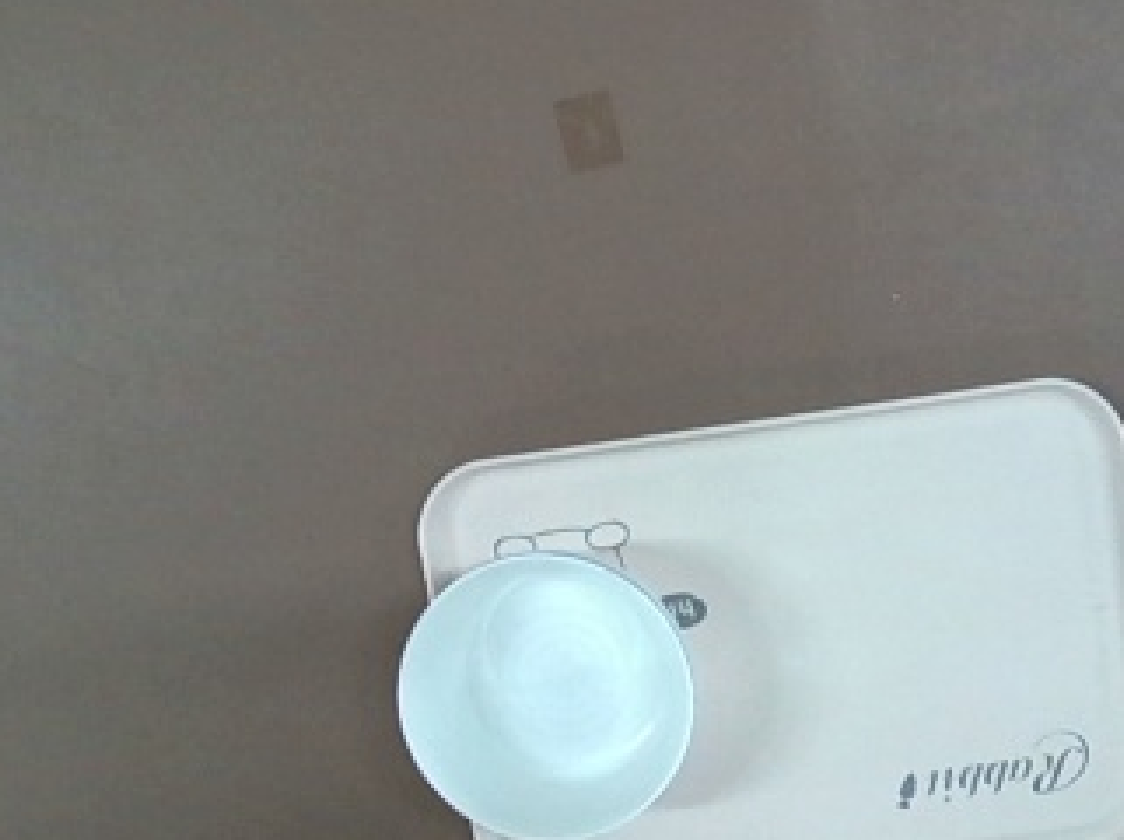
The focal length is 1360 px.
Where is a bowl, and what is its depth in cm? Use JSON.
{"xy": [544, 701], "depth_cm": 58.6}
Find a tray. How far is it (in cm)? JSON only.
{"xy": [961, 575], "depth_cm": 59.1}
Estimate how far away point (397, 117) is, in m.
0.567
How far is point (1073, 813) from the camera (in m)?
0.607
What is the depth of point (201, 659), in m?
0.604
